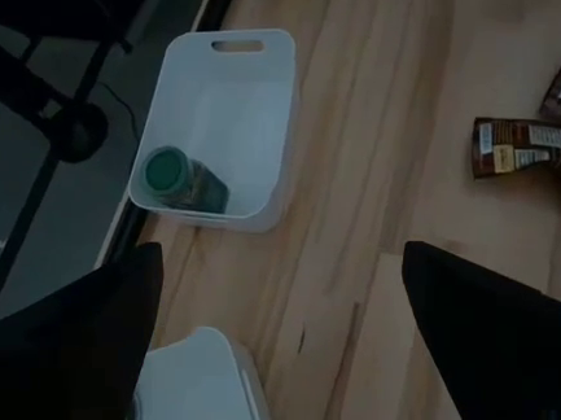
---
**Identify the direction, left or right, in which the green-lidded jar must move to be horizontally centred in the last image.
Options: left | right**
right

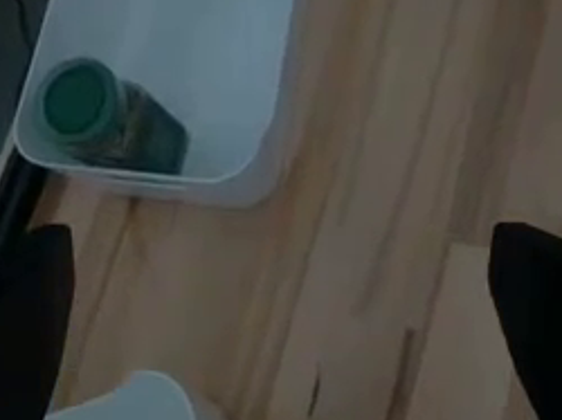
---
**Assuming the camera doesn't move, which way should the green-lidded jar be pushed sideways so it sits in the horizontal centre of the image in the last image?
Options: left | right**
right

